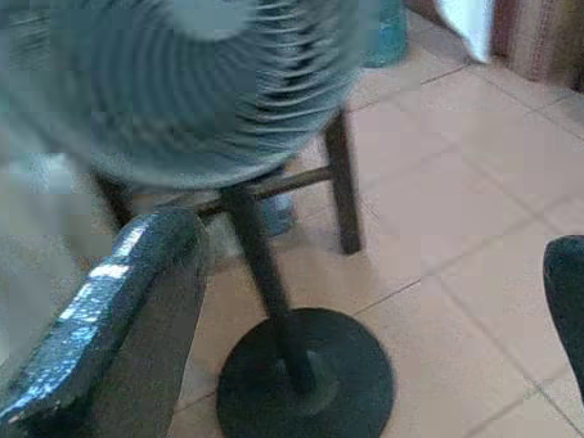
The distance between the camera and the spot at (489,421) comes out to seventy-eight centimetres.
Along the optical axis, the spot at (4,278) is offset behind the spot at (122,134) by twenty-two centimetres.
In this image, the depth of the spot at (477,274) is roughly ninety-four centimetres.
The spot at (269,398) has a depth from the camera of eighty-three centimetres.
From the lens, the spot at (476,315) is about eighty-nine centimetres away.
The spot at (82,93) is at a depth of thirty-two centimetres.
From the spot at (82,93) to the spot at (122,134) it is three centimetres.
